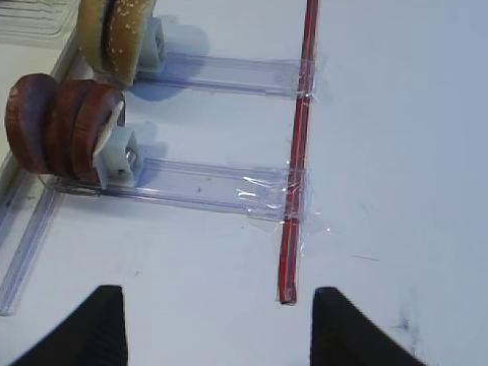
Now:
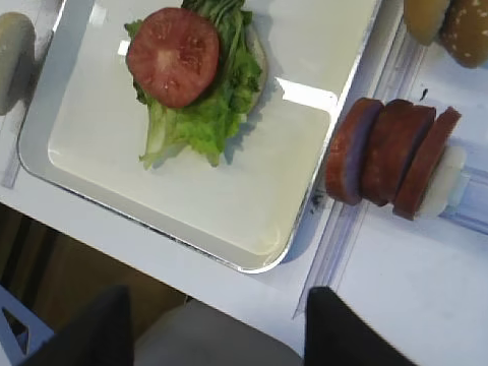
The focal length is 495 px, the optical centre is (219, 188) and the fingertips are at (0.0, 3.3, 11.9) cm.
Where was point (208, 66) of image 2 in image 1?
out of view
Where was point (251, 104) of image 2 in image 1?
out of view
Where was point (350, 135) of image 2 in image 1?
[27, 86]
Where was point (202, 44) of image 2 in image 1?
out of view
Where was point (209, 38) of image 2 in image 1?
out of view
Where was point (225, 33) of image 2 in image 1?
out of view
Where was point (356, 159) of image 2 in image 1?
[36, 115]
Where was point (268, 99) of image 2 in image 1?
out of view
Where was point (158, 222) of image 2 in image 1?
out of view
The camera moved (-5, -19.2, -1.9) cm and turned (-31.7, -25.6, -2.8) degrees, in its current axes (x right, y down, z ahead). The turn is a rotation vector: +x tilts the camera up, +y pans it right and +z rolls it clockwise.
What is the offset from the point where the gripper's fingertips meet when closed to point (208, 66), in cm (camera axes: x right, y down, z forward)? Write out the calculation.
Same point in image 1: out of view, so can't triangulate
Estimated depth ≈ 33.0 cm
Right of the camera = (x − centre x) × depth ÷ focal length = (208 − 219) × 33.0 ÷ 495 = -0.7 cm
Down from the camera = (y − centre y) × depth ÷ focal length = (66 − 188) × 33.0 ÷ 495 = -8.1 cm
Offset = (right, down, depth) − fingertips = (-0.7, -8.1, 33.0) − (0.0, 3.3, 11.9) = (-0.7, -11.4, 21.1) cm
Between the fingers? no
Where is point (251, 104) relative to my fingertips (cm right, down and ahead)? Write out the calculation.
Same point in image 1: out of view, so can't triangulate
Estimated depth ≈ 34.7 cm
Right of the camera = (x − centre x) × depth ÷ focal length = (251 − 219) × 34.7 ÷ 495 = 2.2 cm
Down from the camera = (y − centre y) × depth ÷ focal length = (104 − 188) × 34.7 ÷ 495 = -5.9 cm
Offset = (right, down, depth) − fingertips = (2.2, -5.9, 34.7) − (0.0, 3.3, 11.9) = (2.2, -9.2, 22.8) cm
Between the fingers? no
